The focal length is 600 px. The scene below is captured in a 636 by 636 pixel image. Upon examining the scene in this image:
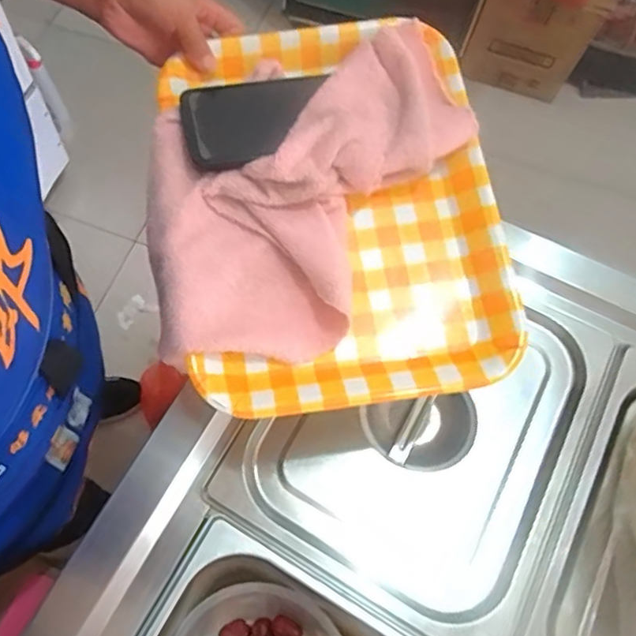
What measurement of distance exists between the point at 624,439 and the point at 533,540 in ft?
0.42

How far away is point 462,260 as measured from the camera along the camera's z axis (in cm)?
48.9

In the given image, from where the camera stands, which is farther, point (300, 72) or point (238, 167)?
point (300, 72)

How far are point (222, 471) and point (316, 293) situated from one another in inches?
9.79

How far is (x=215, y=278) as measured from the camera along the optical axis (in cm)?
44.5

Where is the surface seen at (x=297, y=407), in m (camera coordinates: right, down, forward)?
(-0.016, 0.063, 0.430)

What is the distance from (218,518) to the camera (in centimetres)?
50.6

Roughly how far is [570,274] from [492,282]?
0.644ft

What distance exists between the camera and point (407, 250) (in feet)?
1.61

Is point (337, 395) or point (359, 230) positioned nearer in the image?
point (337, 395)

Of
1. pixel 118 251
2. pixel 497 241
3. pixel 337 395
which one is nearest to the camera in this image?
pixel 337 395

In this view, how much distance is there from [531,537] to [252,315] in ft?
0.99

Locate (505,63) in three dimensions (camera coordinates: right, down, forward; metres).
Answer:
(0.508, -0.709, 1.738)

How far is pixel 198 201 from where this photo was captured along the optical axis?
45.7cm

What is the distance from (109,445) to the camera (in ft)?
4.29

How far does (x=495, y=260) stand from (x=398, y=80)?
167 mm

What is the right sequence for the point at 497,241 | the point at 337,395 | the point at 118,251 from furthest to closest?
the point at 118,251 → the point at 497,241 → the point at 337,395

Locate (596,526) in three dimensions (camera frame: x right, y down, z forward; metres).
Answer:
(0.235, 0.179, 0.559)

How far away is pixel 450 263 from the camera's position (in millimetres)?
488

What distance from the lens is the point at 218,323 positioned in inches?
16.93

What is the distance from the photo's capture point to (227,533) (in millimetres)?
505

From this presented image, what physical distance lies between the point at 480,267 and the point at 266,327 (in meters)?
0.17
